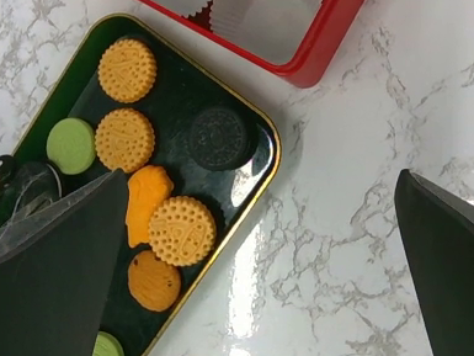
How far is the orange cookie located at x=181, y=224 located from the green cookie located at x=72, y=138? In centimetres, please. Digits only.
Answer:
11.9
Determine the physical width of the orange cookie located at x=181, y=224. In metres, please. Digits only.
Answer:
0.045
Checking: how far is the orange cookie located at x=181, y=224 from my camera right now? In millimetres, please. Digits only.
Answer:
328
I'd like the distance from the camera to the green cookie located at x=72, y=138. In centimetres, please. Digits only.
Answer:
37.4
